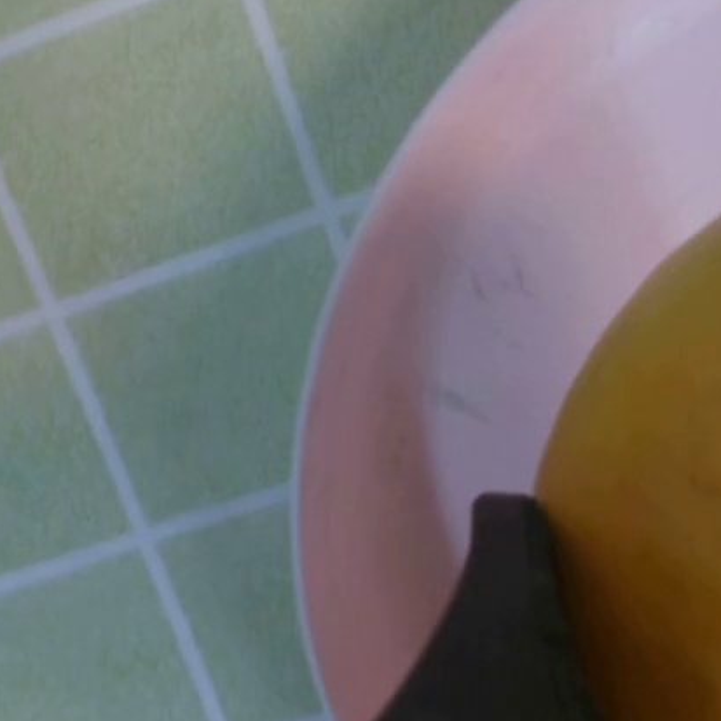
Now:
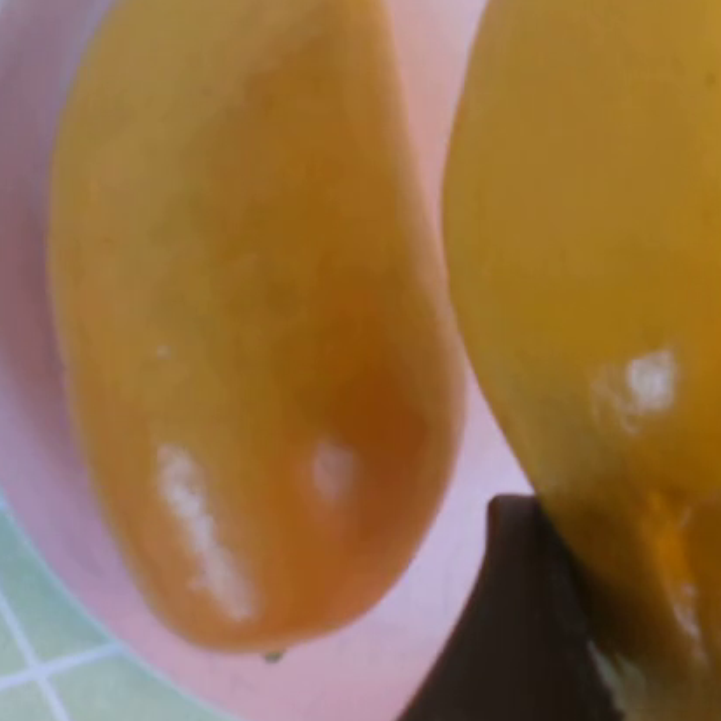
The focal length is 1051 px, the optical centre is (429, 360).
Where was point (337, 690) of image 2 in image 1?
out of view
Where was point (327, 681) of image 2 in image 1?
out of view
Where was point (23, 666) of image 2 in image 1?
out of view
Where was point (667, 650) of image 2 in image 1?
moved
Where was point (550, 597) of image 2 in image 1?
on the gripper
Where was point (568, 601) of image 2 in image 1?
on the gripper
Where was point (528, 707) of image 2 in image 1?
on the gripper
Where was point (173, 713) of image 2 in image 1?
out of view
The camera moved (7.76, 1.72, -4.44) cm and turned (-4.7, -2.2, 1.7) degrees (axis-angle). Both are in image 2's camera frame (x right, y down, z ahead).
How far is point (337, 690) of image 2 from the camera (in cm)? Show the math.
Match in image 1: out of view, so can't triangulate
Depth ≈ 22.1 cm
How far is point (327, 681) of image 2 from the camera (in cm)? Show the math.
Match in image 1: out of view, so can't triangulate
Depth ≈ 22.2 cm
